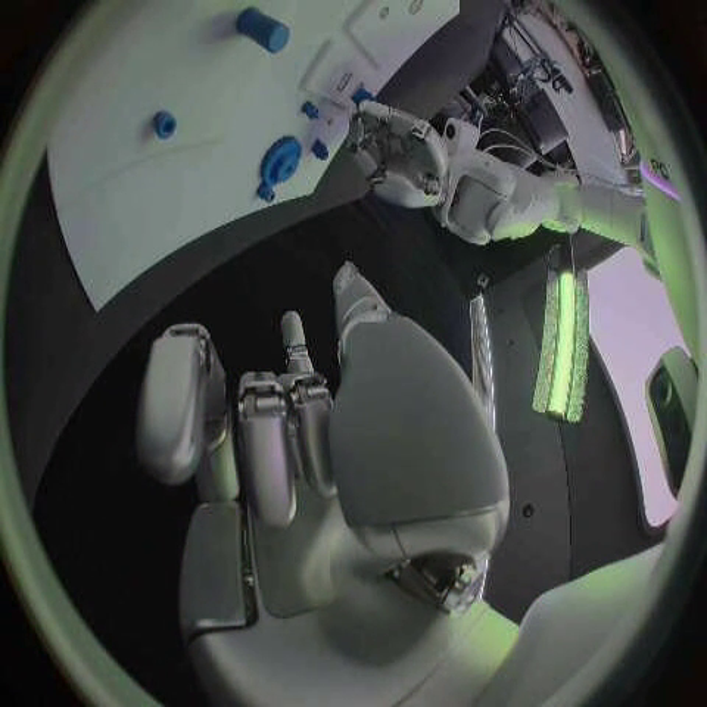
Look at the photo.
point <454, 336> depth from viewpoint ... 1.83 meters
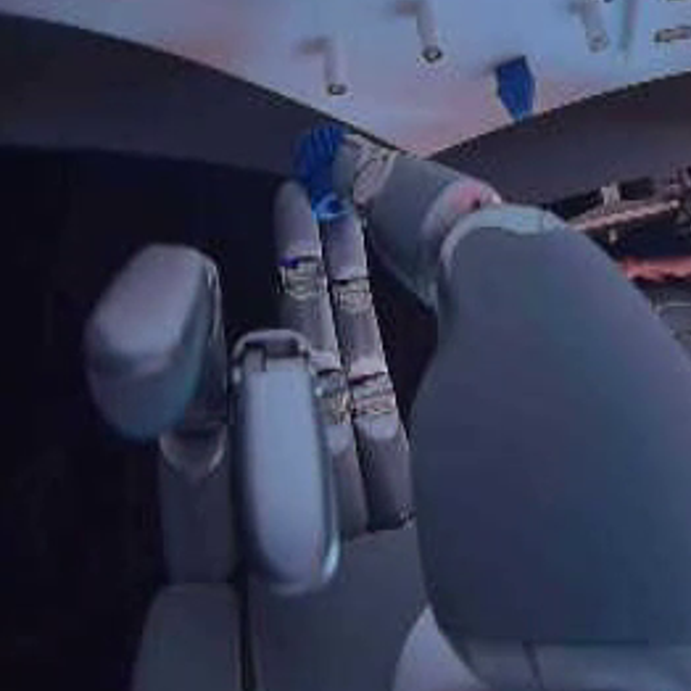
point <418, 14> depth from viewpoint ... 0.12 meters
